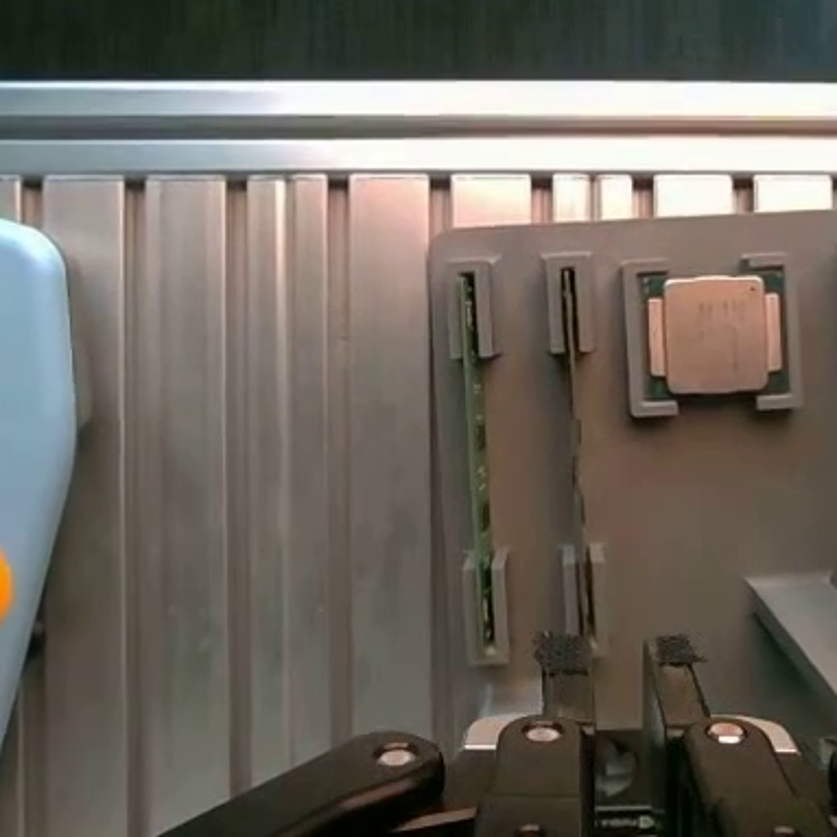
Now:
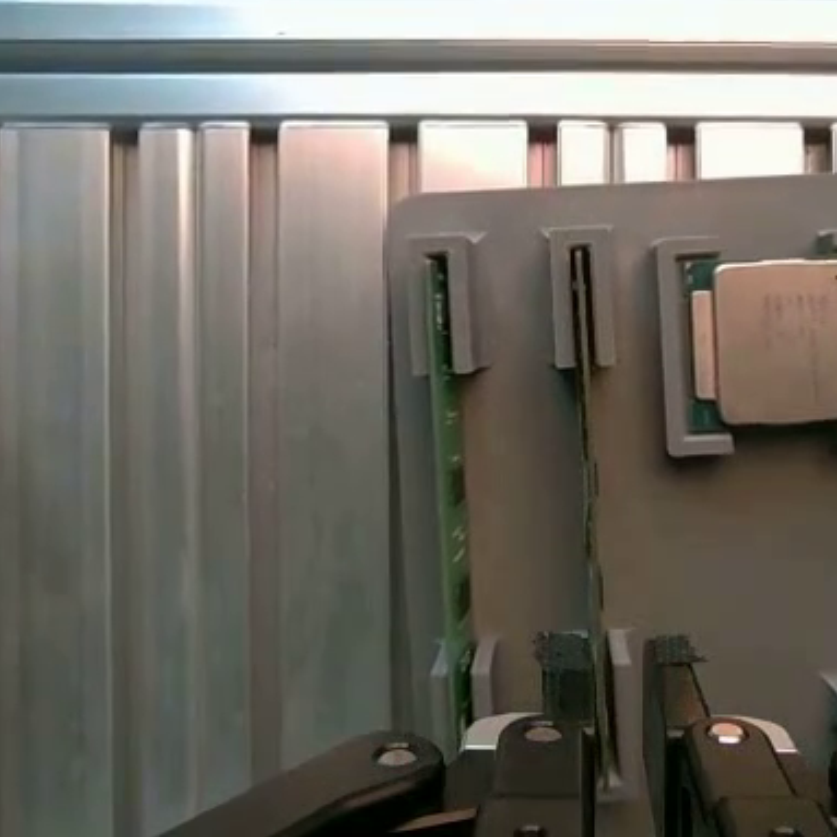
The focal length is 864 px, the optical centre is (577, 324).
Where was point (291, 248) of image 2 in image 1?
[358, 267]
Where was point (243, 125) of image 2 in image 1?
[323, 177]
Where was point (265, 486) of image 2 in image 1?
[339, 441]
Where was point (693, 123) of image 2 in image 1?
[652, 175]
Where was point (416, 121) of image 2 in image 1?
[449, 174]
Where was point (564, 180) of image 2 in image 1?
[557, 217]
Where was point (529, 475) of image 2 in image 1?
[532, 431]
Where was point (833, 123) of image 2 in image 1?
[754, 175]
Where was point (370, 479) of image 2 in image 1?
[416, 436]
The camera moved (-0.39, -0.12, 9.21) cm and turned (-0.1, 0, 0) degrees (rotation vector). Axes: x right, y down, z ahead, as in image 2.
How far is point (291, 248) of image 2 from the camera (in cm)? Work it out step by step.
In image 1: (358, 267)
Lens distortion: small
With the camera's turn undone = (358, 267) rotated by (0.1, 0, 0) degrees = (358, 265)
Shift in x = 358 - 291 = 67 px
Pixels from centre = 358 - 577 = -219 px
Depth = (focal length · move right - pixels from centre · move ahead) / shift = (864 · (-0.39) - (-219) · 9.21) / 67 = (-336.96 - (-2016.99)) / 67 = 1680.03 / 67 = 25.1 cm
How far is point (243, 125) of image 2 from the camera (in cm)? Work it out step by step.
In image 1: (323, 177)
Lens distortion: small
With the camera's turn undone = (323, 177) rotated by (0.1, 0, 0) degrees = (323, 175)
Shift in x = 323 - 243 = 80 px
Pixels from centre = 323 - 577 = -254 px
Depth = (focal length · move right - pixels from centre · move ahead) / shift = (864 · (-0.39) - (-254) · 9.21) / 80 = (-336.96 - (-2339.34)) / 80 = 2002.38 / 80 = 25.0 cm
